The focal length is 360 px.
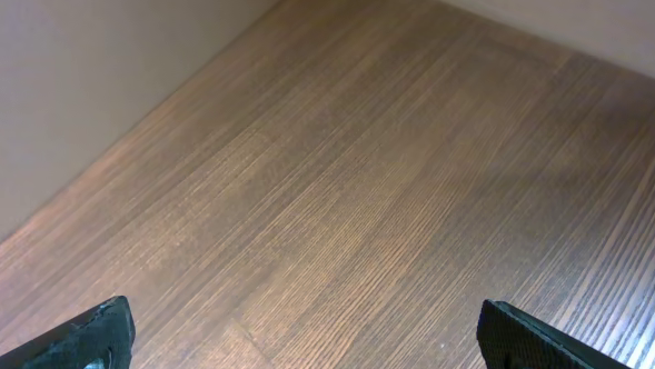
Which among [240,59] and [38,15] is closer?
[38,15]

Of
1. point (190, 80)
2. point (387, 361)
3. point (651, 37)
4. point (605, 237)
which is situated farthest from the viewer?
point (190, 80)

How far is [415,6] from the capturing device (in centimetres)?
52.2

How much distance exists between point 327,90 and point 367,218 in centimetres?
18.5

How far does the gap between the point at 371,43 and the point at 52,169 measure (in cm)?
43.6

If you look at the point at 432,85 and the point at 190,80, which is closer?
the point at 432,85

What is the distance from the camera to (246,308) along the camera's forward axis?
34.6 centimetres

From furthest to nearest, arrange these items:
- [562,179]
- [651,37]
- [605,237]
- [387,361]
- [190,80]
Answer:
[190,80], [651,37], [562,179], [605,237], [387,361]

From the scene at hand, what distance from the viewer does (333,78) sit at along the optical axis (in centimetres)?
47.5

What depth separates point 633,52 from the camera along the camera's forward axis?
1.371 ft

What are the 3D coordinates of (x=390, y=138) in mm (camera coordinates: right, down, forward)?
(73, -53, 419)

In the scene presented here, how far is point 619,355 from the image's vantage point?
295 mm

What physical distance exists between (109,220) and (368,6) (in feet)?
1.501

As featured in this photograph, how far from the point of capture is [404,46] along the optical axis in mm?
486

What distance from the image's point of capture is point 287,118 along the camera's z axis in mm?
452

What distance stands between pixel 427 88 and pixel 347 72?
10.5cm

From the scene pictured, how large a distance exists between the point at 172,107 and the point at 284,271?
28.6 centimetres

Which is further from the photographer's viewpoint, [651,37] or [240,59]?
[240,59]

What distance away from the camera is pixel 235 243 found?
1.244 feet

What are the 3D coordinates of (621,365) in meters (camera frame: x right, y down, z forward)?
(0.050, 0.031, 0.063)

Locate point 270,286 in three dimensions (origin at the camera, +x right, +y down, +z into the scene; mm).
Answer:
(-56, 100, 354)

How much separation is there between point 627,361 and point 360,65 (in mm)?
402

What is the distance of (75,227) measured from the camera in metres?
0.413
